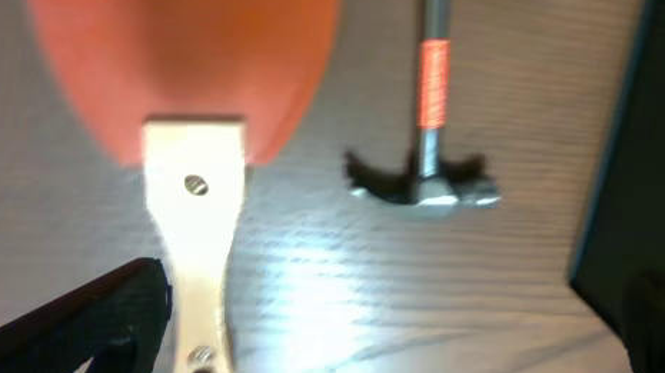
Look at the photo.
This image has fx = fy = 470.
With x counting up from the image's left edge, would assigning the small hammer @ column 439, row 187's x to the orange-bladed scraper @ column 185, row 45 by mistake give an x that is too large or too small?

too large

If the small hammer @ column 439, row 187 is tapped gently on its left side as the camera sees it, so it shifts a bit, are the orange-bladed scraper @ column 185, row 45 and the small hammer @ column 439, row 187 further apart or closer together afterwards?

further apart

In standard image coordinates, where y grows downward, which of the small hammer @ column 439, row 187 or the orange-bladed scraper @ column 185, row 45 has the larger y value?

the small hammer

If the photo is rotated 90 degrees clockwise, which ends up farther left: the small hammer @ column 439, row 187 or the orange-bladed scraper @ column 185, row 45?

the small hammer

